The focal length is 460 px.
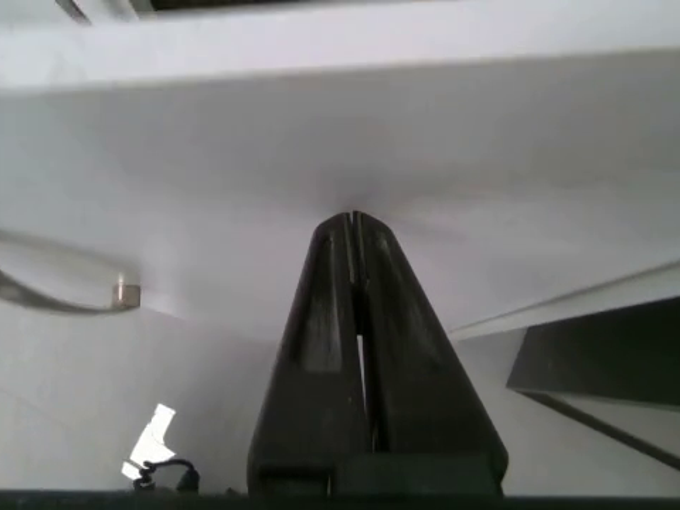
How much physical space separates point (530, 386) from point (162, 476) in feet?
2.251

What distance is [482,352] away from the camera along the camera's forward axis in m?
0.917

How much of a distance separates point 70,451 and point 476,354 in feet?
2.693

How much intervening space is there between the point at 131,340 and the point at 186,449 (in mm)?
245

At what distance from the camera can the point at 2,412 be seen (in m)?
0.899

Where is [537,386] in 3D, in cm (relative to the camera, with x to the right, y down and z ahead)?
(31.4, 21.0, 75.3)

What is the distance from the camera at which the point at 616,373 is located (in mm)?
555

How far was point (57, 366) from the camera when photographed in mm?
914

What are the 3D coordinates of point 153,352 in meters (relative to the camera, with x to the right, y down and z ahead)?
(-0.381, 0.197, 0.923)

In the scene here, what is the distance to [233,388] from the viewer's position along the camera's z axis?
0.913m

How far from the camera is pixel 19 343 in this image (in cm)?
92.6

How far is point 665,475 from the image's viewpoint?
2.791 ft

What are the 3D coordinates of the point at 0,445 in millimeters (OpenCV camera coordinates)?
(-677, 381, 884)

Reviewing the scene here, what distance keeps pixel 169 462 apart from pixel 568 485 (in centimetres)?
74.6

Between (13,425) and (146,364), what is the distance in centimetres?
29.2

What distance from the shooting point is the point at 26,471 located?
0.875m

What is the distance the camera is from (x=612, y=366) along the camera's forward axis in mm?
570
